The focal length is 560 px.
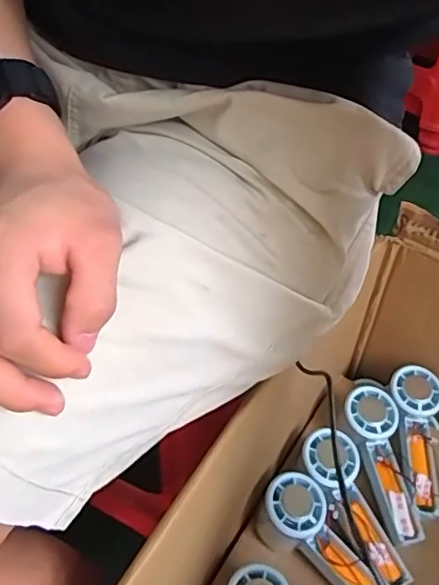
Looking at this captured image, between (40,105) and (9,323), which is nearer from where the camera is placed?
(9,323)

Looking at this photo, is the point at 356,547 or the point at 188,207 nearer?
the point at 188,207

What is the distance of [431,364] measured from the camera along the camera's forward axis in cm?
64.3

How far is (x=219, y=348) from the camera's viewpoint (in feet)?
1.14

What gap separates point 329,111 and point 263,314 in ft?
0.43

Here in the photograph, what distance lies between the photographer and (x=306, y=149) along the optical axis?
33.1 centimetres

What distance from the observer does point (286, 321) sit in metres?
0.39

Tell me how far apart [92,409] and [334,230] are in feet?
0.62

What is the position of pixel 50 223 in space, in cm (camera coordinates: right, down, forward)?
(-7.8, -3.3, 26.0)

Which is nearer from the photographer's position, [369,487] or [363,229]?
[363,229]

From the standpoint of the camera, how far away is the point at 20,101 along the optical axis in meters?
0.30

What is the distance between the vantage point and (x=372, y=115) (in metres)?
0.34

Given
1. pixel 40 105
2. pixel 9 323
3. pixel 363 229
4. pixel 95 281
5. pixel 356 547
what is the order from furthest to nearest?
pixel 356 547 > pixel 363 229 > pixel 40 105 > pixel 95 281 > pixel 9 323

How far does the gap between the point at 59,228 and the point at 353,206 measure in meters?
0.21

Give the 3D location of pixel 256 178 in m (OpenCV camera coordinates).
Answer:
(0.023, -0.070, 0.338)

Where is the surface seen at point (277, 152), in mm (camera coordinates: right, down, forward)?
(35, -84, 328)

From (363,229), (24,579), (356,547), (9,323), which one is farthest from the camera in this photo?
(356,547)

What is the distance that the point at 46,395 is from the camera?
0.893 ft

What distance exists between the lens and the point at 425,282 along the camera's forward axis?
577 millimetres

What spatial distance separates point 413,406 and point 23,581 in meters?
0.42

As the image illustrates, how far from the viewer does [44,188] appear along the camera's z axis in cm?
26.9

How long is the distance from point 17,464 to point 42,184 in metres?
0.14
